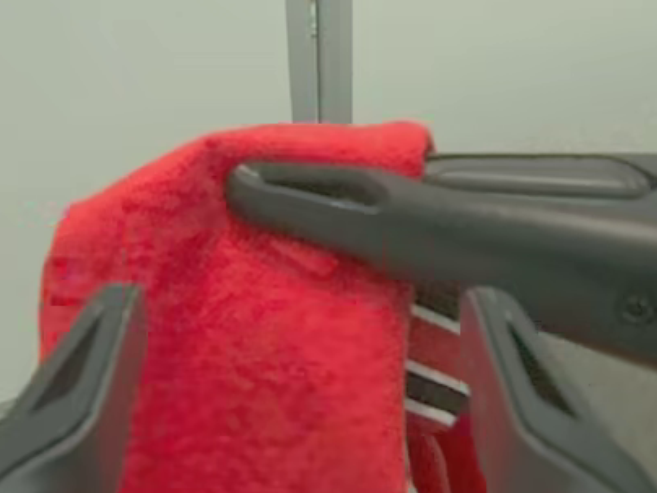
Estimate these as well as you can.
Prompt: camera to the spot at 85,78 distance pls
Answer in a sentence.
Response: Looking through the camera, the spot at 85,78 is about 73.9 centimetres away.

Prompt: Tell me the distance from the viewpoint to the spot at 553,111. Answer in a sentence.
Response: The distance between the lens and the spot at 553,111 is 108.9 centimetres.

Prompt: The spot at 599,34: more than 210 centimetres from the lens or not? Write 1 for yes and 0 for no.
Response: 0

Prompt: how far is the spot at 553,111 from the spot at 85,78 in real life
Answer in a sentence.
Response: The Euclidean distance from the spot at 85,78 to the spot at 553,111 measures 63.3 centimetres.

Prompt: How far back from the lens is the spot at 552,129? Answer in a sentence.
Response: The image puts the spot at 552,129 at a depth of 109.6 centimetres.

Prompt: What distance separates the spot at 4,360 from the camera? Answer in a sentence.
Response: From where the picture was taken, the spot at 4,360 is about 79.8 centimetres away.

